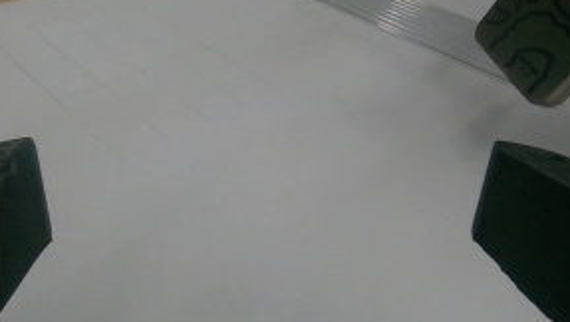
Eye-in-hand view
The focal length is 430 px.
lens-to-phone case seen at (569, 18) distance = 9.9 inches
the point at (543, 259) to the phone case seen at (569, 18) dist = 8.7 inches
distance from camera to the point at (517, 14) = 10.7 inches
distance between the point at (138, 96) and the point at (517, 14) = 9.2 inches
